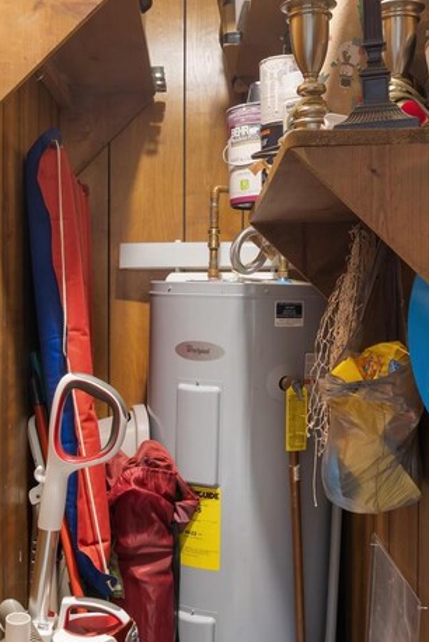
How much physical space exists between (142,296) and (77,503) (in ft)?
2.36

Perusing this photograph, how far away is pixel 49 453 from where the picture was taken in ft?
4.78

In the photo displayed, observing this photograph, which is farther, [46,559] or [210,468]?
[210,468]

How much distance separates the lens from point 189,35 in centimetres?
233

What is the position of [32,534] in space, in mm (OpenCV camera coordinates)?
(-464, 547, 2013)

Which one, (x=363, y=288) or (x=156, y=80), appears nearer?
(x=363, y=288)

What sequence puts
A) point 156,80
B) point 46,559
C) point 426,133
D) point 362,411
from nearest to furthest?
point 426,133
point 362,411
point 46,559
point 156,80

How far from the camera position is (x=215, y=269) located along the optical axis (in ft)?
6.94

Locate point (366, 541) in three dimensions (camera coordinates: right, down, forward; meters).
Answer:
(0.36, 0.52, 1.85)

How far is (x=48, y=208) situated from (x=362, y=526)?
1.07m

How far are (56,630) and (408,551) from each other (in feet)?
2.03

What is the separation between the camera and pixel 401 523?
1.44m

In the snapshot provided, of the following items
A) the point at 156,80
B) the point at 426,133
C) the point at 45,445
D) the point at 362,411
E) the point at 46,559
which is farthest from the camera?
the point at 156,80

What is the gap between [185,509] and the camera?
1891mm

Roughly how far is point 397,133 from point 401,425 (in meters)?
0.47

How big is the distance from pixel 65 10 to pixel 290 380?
97 cm

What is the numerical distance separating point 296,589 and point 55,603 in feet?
1.86

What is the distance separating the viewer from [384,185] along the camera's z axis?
2.91ft

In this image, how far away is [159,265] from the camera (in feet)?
7.45

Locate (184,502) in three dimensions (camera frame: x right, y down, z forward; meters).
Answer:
(-0.07, 0.44, 1.90)

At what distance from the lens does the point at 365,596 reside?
1835 millimetres

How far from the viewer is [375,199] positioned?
2.92 feet

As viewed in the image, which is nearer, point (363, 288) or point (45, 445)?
point (363, 288)
